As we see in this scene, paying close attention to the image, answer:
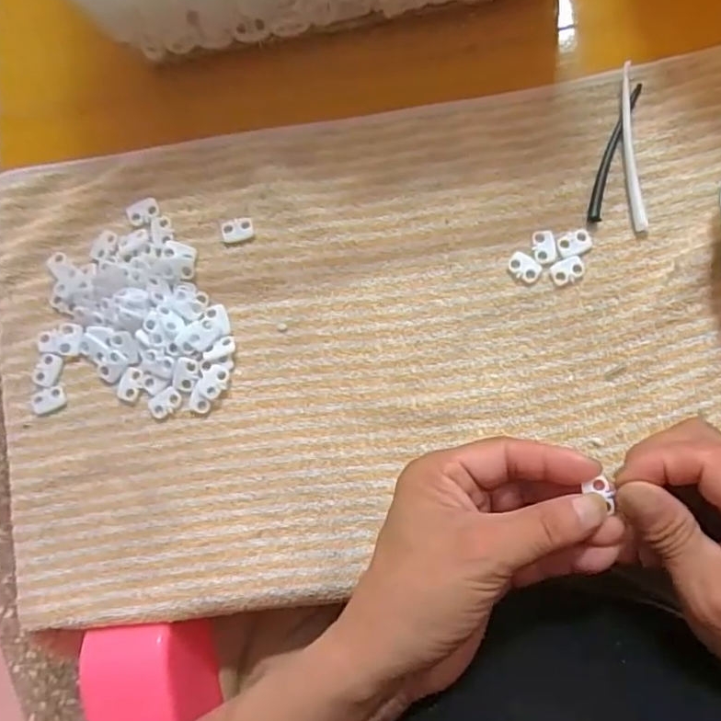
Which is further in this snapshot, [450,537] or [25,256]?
[25,256]

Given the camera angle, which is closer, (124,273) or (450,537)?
(450,537)

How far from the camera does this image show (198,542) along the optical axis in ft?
1.049

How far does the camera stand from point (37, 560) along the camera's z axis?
33.0 centimetres

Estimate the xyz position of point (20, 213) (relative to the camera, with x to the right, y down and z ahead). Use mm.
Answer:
(-194, -83, 372)

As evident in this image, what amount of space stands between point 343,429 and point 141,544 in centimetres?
12.7

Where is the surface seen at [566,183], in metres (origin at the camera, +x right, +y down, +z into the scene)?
(0.116, -0.099, 0.324)

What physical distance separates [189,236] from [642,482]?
0.276 metres

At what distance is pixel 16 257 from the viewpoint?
14.40 inches

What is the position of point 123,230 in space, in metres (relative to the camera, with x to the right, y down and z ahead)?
(-0.133, -0.073, 0.359)

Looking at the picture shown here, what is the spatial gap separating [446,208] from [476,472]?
0.510 feet

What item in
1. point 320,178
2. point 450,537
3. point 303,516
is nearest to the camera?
point 450,537

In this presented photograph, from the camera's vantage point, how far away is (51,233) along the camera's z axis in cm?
36.7

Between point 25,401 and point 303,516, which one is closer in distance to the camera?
point 303,516

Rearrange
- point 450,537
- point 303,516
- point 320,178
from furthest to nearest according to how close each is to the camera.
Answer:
point 320,178, point 303,516, point 450,537

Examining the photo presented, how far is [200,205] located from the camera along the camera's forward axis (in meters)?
0.357

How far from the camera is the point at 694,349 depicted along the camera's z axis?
0.974 ft

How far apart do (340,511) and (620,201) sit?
231 mm

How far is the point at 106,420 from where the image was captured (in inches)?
13.47

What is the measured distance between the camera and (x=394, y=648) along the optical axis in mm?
220

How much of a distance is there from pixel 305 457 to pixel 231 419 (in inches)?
1.85

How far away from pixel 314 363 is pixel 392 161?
12.3 centimetres

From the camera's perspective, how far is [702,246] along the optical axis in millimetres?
303
